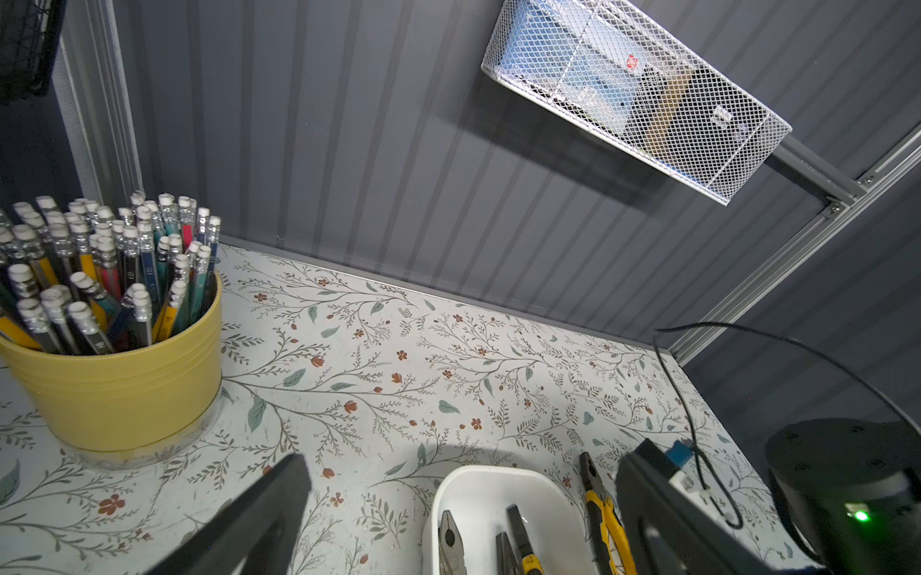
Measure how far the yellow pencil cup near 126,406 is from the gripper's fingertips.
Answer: 0.267 m
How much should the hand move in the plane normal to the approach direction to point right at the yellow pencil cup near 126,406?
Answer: 0.232 m left, then 0.082 m down
